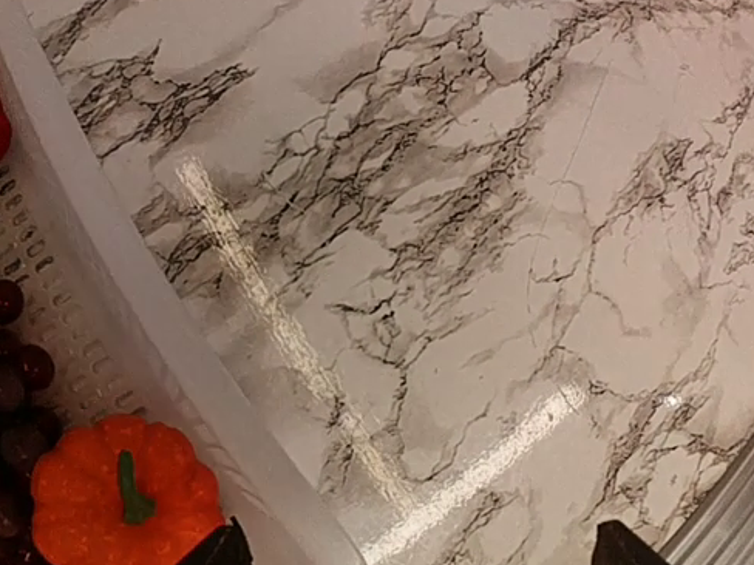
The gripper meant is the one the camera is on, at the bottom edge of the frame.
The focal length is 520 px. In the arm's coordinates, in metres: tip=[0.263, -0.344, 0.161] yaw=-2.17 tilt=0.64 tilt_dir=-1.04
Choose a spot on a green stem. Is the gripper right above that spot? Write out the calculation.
Green stem: at (138, 508)
Where the gripper would land: (320, 439)
Error right in the picture ≈ -0.074 m
Error up in the picture ≈ -0.016 m
Picture right, in the arm's axes = (cos(yaw), sin(yaw)) = (cos(-2.17), sin(-2.17)) = (-0.564, -0.826)
Picture up, in the arm's axes = (-sin(yaw), cos(yaw)) = (0.826, -0.564)
Move = error right · picture right + error up · picture up = -0.074 · (-0.564, -0.826) + (-0.016) · (0.826, -0.564) = (0.029, 0.070) m
Goal = tip + move = (0.263, -0.344) + (0.029, 0.070) = (0.292, -0.274) m
Length of the move = √(0.029² + 0.070²) = 0.076 m
Lined up (within 0.02 m)? 0.076 ≥ 0.02, so no
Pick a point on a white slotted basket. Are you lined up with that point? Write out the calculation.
White slotted basket: at (42, 219)
Where the gripper would land: (320, 439)
Error right in the picture ≈ -0.145 m
Error up in the picture ≈ 0.103 m
Picture right, in the arm's axes = (cos(yaw), sin(yaw)) = (cos(-2.17), sin(-2.17)) = (-0.564, -0.826)
Picture up, in the arm's axes = (-sin(yaw), cos(yaw)) = (0.826, -0.564)
Move = error right · picture right + error up · picture up = -0.145 · (-0.564, -0.826) + 0.103 · (0.826, -0.564) = (0.167, 0.062) m
Goal = tip + move = (0.263, -0.344) + (0.167, 0.062) = (0.430, -0.282) m
Length of the move = √(0.167² + 0.062²) = 0.178 m
Lined up (within 0.02 m)? 0.178 ≥ 0.02, so no
